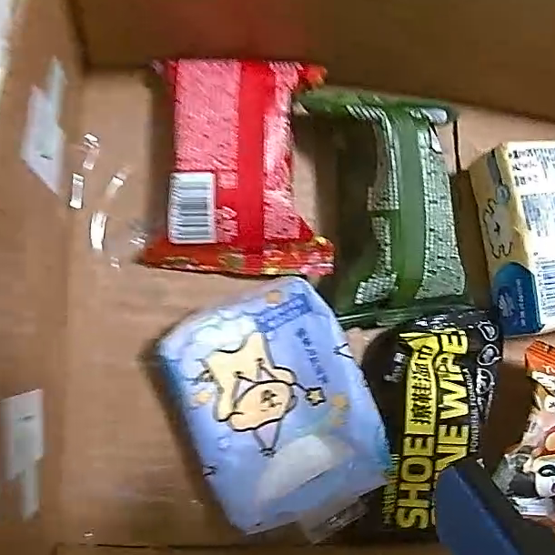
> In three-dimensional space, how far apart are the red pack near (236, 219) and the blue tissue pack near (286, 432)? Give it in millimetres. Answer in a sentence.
The distance is about 83 millimetres.
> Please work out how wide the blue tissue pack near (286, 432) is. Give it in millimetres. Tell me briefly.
68 millimetres
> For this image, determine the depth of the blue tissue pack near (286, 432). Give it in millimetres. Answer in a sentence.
It's roughly 208 millimetres from the lens.
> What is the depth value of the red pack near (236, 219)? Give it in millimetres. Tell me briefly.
207 millimetres or so.
